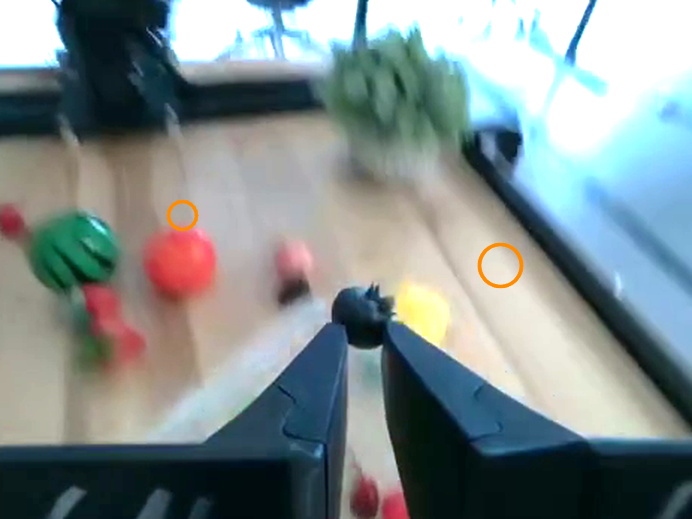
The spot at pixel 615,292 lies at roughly 0.430 m from the camera.
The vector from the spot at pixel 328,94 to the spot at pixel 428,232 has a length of 0.161 m.
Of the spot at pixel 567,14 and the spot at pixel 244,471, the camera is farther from the spot at pixel 567,14.
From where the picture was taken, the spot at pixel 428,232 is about 0.467 m away.
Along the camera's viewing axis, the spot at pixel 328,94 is 0.456 m out.
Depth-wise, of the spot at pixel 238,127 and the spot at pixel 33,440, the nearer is the spot at pixel 33,440.
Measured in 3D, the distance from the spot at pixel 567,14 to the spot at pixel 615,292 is 3.234 m.
